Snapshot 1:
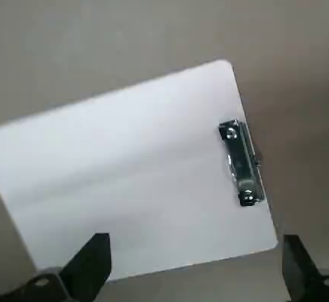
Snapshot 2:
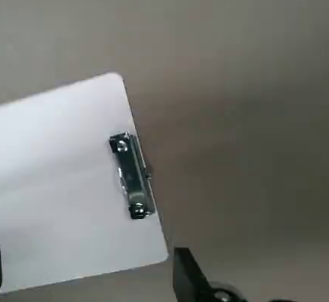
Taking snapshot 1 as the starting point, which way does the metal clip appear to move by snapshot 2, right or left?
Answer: Left.
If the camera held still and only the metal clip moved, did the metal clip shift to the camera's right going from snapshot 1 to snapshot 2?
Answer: No.
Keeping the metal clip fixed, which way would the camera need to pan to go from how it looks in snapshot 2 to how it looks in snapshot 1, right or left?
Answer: Left.
